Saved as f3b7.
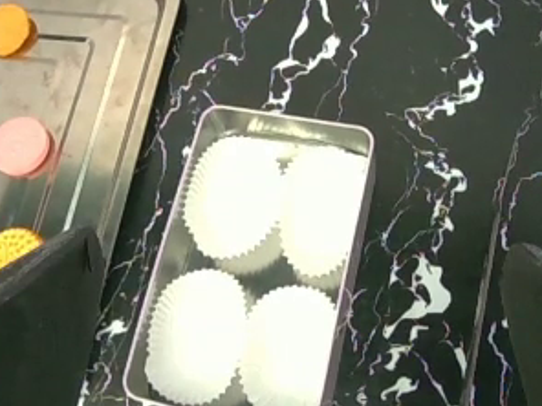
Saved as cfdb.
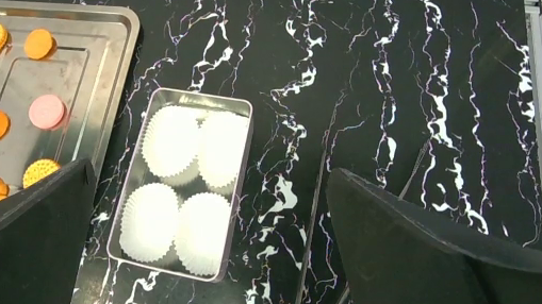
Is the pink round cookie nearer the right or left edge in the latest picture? Left
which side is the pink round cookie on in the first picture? Left
